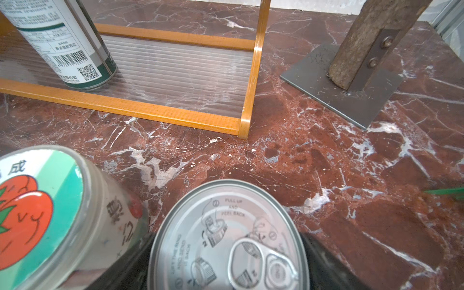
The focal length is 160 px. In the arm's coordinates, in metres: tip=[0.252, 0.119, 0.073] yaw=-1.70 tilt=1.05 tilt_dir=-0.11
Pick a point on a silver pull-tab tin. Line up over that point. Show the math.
Silver pull-tab tin: at (226, 238)
Going straight down, the gripper lands at: (227, 239)
Offset right in the image ~ -0.001 m
Offset up in the image ~ -0.001 m
Image right, in the arm's axes = (cos(yaw), sin(yaw)) = (cos(-1.70), sin(-1.70)) = (-0.129, -0.992)
Image up, in the arm's axes = (-sin(yaw), cos(yaw)) = (0.992, -0.129)
Move = offset right * image right + offset up * image up = -0.001 * (-0.129, -0.992) + (-0.001) * (0.992, -0.129) = (-0.001, 0.001) m
New position = tip + move = (0.252, 0.119) + (-0.001, 0.001) = (0.251, 0.120) m
Length of the move = sqrt((-0.001)**2 + 0.001**2) = 0.001 m
Lined up before the move (within 0.02 m)? 0.001 < 0.02, so yes
